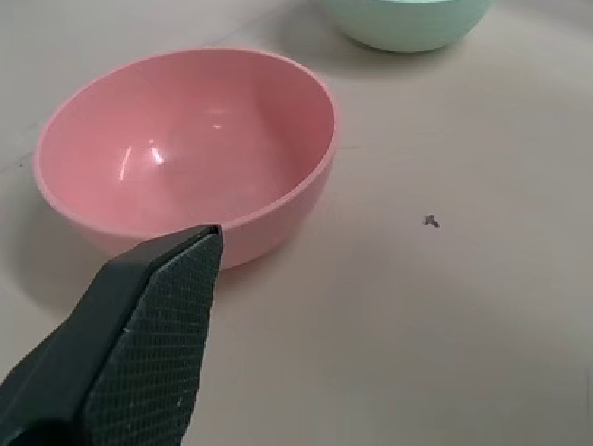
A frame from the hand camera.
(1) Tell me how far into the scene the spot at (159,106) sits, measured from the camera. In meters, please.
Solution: 0.33 m
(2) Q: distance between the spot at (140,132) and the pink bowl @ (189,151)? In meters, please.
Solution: 0.03 m
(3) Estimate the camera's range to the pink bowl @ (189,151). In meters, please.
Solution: 0.33 m
